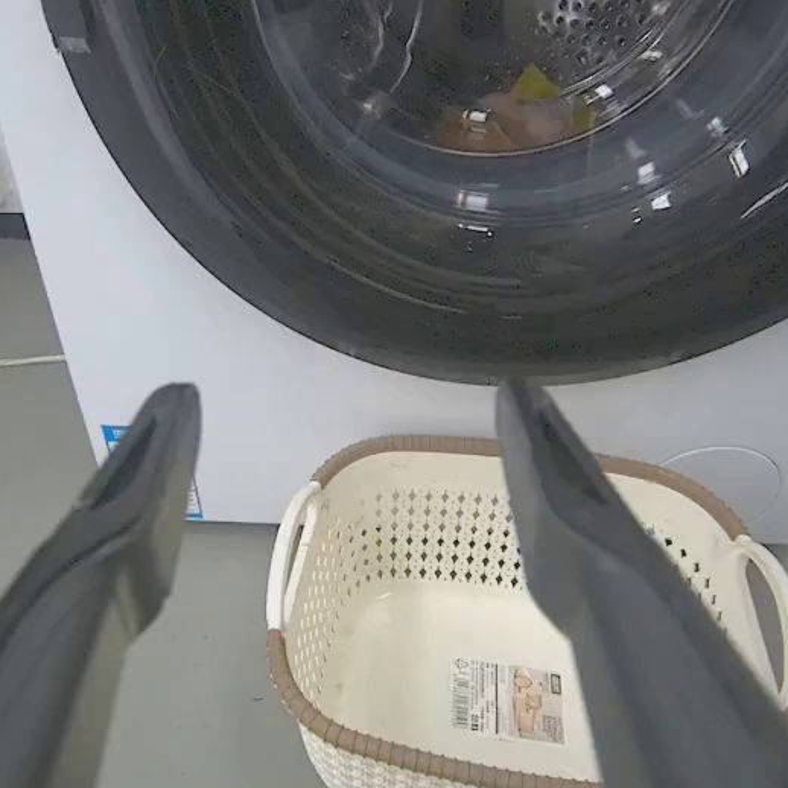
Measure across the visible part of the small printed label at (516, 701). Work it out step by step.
Real size ≈ 8.3 cm
Edges: (450, 693), (562, 707)
Size in the image = √((562 − 450)² + (707 − 693)²) = 113 px
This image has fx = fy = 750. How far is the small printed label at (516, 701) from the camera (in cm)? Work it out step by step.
Depth = focal length × real size / size in the image = 750 × 8.3 / 113 = 55.1 cm
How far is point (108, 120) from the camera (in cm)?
40.7
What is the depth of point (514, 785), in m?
0.372
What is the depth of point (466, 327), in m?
0.465
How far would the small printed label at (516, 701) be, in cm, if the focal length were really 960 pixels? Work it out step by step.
Depth = focal length × real size / size in the image = 960 × 8.3 / 113 = 70.5 cm
